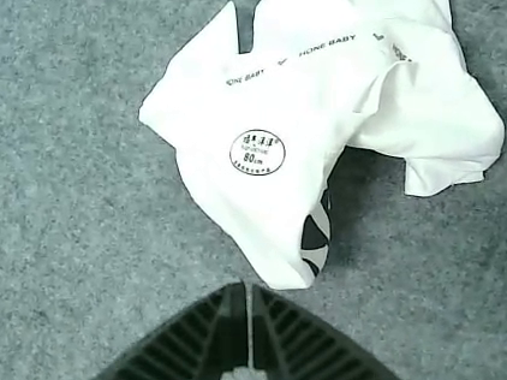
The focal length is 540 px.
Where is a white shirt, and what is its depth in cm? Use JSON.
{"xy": [315, 122], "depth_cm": 24.4}
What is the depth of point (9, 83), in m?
0.37
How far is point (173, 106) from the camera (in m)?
0.30
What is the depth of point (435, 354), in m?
0.29
